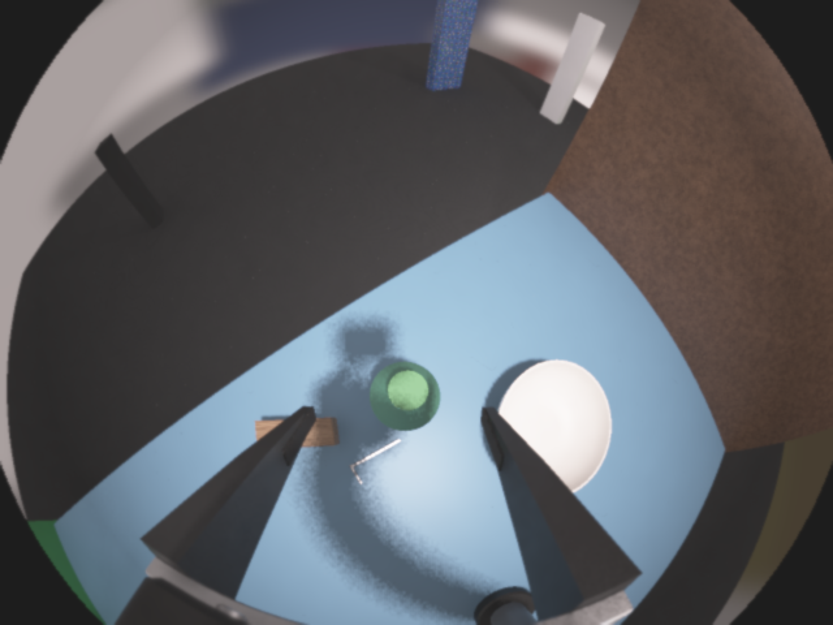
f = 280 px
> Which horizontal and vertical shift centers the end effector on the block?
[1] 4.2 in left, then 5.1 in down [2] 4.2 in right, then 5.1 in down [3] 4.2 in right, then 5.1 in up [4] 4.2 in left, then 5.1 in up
[1]
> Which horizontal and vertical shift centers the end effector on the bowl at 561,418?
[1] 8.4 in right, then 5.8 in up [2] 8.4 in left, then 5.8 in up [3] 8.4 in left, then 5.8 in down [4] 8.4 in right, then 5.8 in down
[4]
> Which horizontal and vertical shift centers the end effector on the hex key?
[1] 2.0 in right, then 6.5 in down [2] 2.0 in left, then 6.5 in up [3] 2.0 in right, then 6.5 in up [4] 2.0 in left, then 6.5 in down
[4]
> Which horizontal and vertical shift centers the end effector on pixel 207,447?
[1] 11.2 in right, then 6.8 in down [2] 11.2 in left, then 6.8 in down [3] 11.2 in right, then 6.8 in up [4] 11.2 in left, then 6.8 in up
[2]
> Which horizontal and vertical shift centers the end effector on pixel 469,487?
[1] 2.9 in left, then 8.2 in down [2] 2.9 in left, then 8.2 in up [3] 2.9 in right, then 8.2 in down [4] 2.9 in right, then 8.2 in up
[3]
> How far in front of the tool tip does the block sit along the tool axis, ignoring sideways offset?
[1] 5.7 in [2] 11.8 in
[1]
